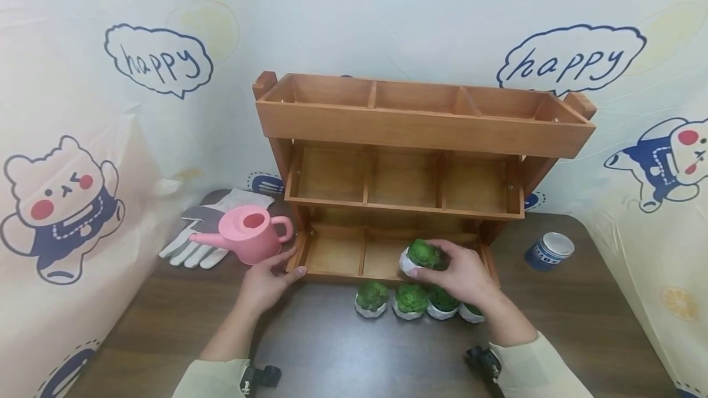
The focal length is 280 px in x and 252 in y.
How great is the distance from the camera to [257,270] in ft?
1.701

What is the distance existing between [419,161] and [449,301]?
29.3 cm

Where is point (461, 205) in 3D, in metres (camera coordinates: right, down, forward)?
(0.195, 0.013, 0.487)

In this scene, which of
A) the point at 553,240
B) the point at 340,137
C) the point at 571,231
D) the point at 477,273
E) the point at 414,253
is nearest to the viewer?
the point at 340,137

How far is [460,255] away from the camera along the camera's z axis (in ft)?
1.438

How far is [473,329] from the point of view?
1.694 feet

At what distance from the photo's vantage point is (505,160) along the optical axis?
51.2cm

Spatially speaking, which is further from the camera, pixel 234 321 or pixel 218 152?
pixel 218 152

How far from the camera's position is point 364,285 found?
0.518m

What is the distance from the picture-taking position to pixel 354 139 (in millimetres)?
350

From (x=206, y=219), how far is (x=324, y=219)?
0.990 feet

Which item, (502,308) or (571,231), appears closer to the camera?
(502,308)

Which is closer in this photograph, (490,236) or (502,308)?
(502,308)

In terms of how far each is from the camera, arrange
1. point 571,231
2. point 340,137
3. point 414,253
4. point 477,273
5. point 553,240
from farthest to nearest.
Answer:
point 571,231 → point 553,240 → point 414,253 → point 477,273 → point 340,137

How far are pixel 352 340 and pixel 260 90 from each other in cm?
48.1

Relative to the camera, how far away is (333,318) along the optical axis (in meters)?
0.536

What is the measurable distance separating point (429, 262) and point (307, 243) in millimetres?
275

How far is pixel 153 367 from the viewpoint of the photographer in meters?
0.487

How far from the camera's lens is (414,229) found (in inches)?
26.02

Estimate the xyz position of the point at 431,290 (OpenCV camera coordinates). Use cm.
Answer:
(14.7, 19.3, 51.7)

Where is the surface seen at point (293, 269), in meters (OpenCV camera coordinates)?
(-0.119, 0.155, 0.559)

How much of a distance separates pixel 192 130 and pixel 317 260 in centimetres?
38.4

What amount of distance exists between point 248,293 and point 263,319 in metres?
0.097
